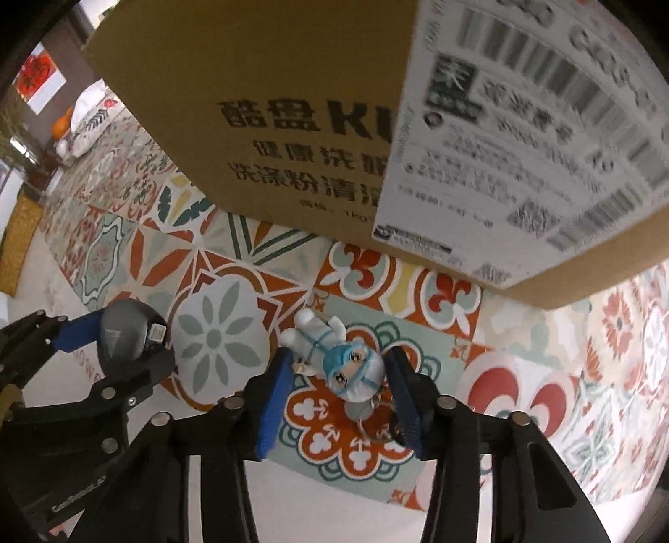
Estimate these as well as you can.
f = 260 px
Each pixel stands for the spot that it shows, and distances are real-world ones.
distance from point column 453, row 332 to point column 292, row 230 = 11.0 cm
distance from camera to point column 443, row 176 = 6.9 cm
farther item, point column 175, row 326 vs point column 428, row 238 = point column 175, row 326
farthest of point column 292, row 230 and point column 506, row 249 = point column 292, row 230
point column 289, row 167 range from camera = 9.3 cm
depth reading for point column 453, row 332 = 12.3 cm
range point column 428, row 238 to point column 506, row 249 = 3.4 cm
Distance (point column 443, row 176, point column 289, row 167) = 5.6 cm
